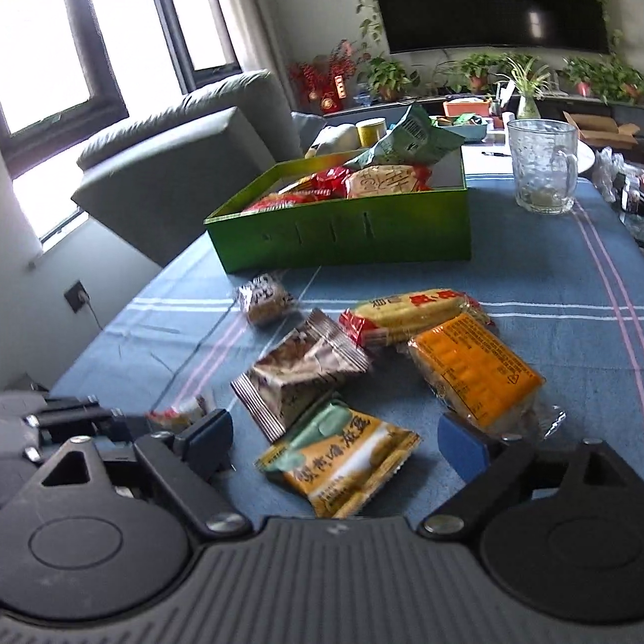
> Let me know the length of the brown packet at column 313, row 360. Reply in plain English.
around 82mm
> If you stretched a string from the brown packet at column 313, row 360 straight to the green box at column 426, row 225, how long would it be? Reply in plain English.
Around 162mm.
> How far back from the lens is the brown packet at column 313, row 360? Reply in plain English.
Estimated at 246mm.
